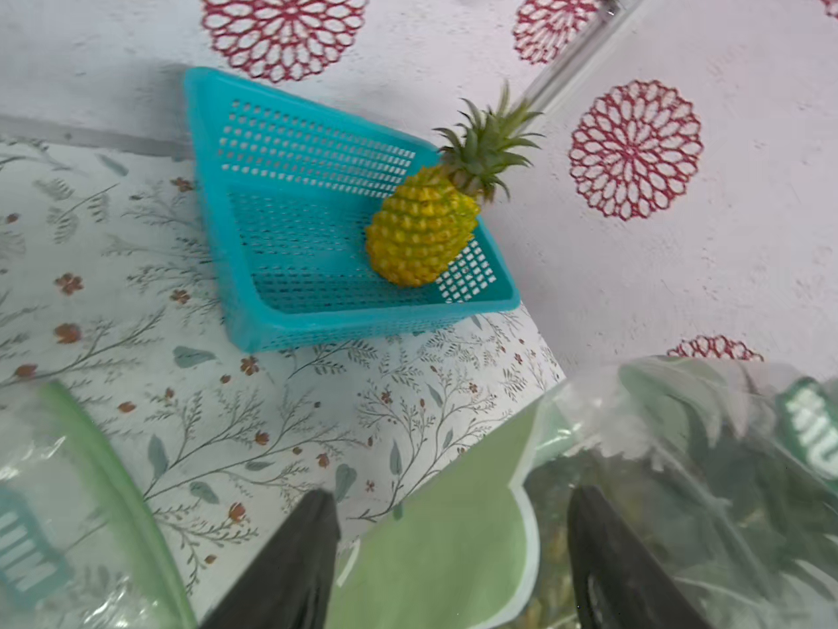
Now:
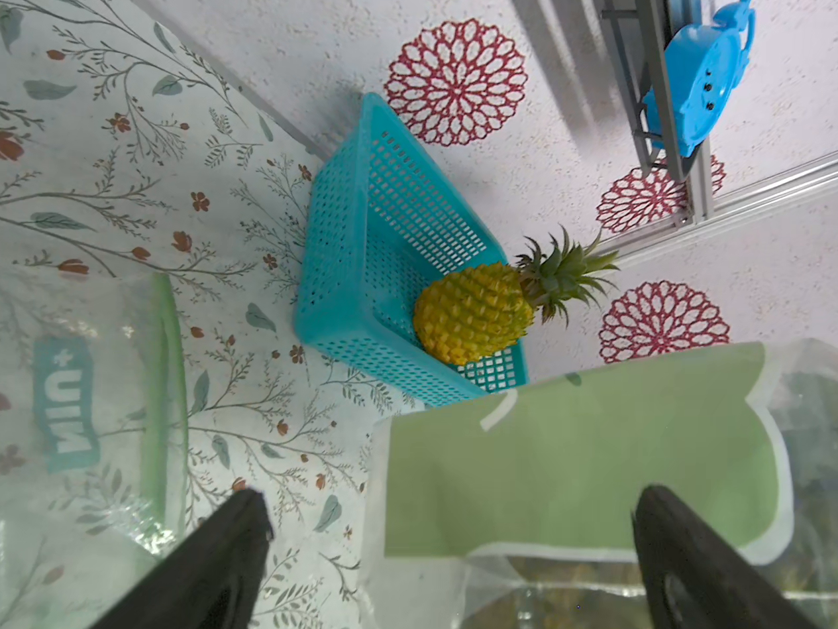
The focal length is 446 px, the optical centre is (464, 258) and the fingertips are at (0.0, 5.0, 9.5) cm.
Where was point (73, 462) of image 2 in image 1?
[45, 590]
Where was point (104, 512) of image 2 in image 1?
[102, 608]
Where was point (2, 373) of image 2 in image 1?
out of view
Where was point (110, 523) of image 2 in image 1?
[107, 618]
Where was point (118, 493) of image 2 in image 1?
[110, 584]
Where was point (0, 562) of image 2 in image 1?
out of view
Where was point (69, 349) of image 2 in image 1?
out of view
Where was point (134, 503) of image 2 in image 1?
[129, 585]
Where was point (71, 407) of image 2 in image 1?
[21, 544]
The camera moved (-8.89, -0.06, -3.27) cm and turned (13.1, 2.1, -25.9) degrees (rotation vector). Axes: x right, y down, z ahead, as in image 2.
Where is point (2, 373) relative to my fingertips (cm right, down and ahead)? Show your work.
Same point in image 1: out of view, so can't triangulate
Depth by eye ≈ 21.8 cm
Right of the camera ≈ -22.6 cm
Down from the camera ≈ 5.3 cm
Offset = (right, down, depth) − fingertips = (-22.6, 5.3, 21.8) − (0.0, 5.0, 9.5) = (-22.6, 0.3, 12.3) cm
Would closing now pinch that exact spot? no
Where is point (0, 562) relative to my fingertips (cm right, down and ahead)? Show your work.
Same point in image 1: out of view, so can't triangulate
Depth by eye ≈ 19.6 cm
Right of the camera ≈ -20.5 cm
Down from the camera ≈ 12.7 cm
Offset = (right, down, depth) − fingertips = (-20.5, 12.7, 19.6) − (0.0, 5.0, 9.5) = (-20.5, 7.7, 10.1) cm
Would closing now pinch that exact spot? no
